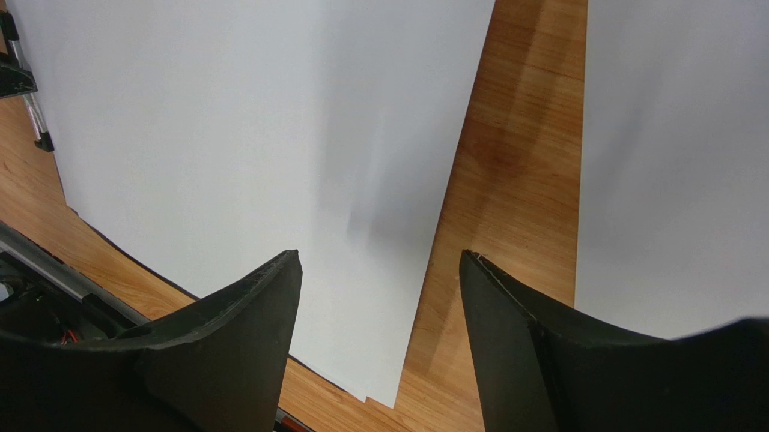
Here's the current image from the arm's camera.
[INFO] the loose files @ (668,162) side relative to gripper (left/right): right
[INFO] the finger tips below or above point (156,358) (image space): above
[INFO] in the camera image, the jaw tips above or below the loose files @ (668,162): below
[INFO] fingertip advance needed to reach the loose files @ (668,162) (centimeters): 1.6
